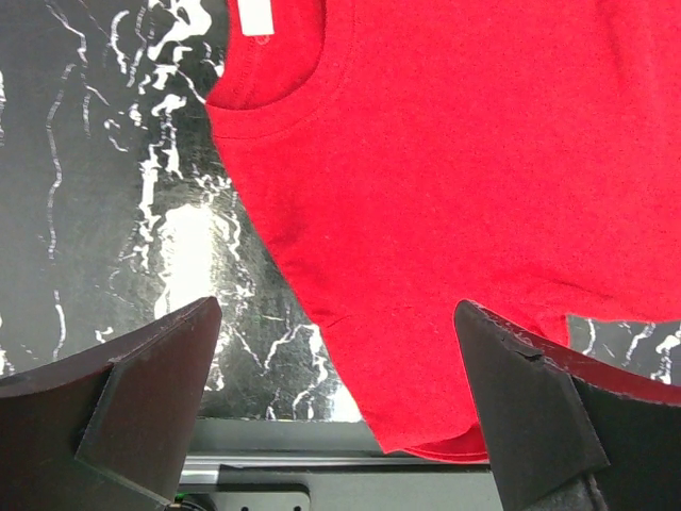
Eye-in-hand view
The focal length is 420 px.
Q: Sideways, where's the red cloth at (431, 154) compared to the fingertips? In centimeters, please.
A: Best guess: 6.8 cm to the right.
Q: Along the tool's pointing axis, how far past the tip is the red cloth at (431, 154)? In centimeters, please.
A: About 17.9 cm.
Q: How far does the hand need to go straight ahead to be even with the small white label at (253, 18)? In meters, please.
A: Roughly 0.216 m ahead of the tips.
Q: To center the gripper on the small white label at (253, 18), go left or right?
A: Confirmed: left.
